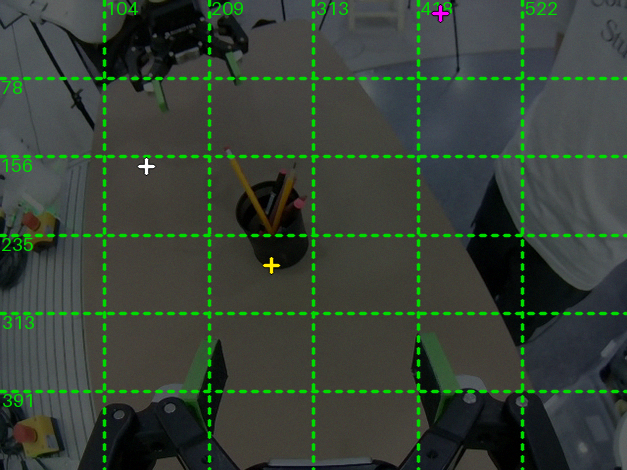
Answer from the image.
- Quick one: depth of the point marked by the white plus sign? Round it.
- 25 inches
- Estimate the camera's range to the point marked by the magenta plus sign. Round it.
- 102 inches
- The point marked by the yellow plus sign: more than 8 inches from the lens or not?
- yep
